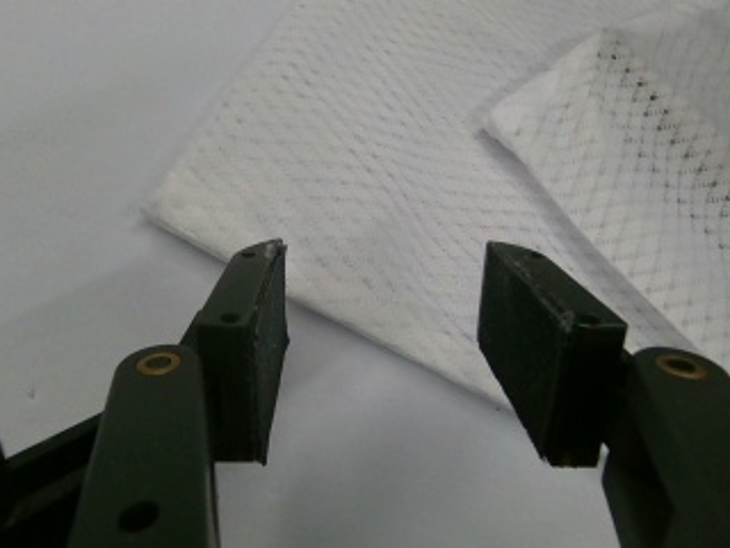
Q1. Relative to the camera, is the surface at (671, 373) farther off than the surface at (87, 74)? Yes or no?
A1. no

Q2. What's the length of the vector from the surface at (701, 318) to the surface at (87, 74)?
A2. ~22 cm

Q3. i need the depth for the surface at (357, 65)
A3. ~17 cm

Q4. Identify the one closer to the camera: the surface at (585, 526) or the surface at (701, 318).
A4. the surface at (585, 526)

